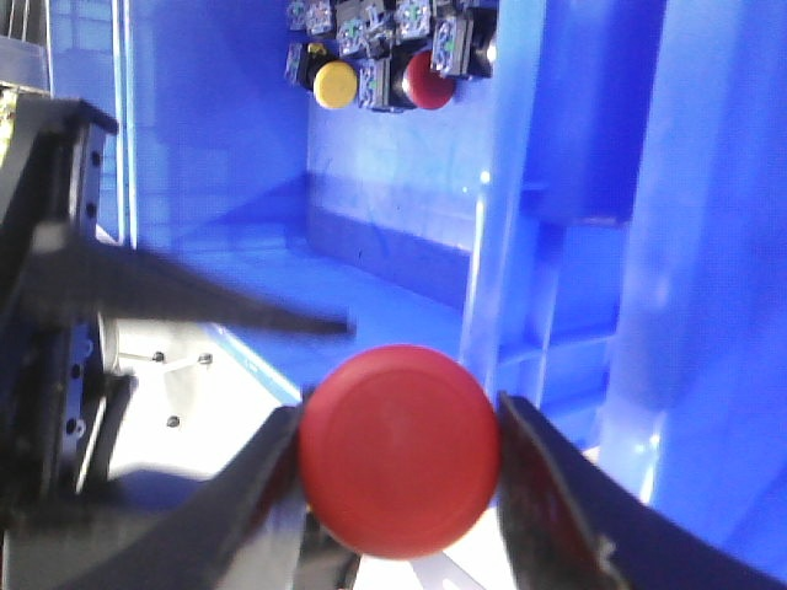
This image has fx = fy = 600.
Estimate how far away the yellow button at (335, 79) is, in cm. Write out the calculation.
Physical size ≈ 3.5 cm
Edge pixels: (335, 62), (335, 108)
Size in pixels = 108 - 62 = 46 px
Distance = focal length * physical size / size in pixels = 600 * 3.5 / 46 = 45.7 cm
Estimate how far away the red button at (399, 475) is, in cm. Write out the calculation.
Physical size ≈ 3.5 cm
Edge pixels: (399, 346), (399, 557)
Size in pixels = 557 - 346 = 211 px
Distance = focal length * physical size / size in pixels = 600 * 3.5 / 211 = 10.0 cm
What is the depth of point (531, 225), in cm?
17.0
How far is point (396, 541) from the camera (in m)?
0.10
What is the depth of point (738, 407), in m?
0.14
